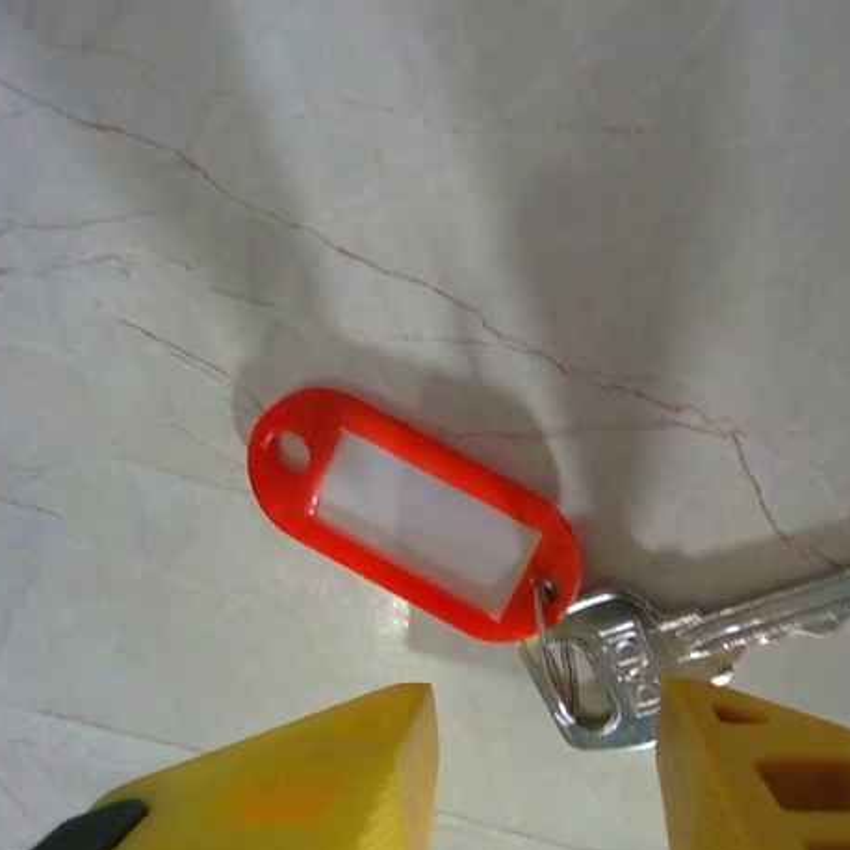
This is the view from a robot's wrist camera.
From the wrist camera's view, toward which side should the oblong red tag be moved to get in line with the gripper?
right
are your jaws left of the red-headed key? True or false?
false
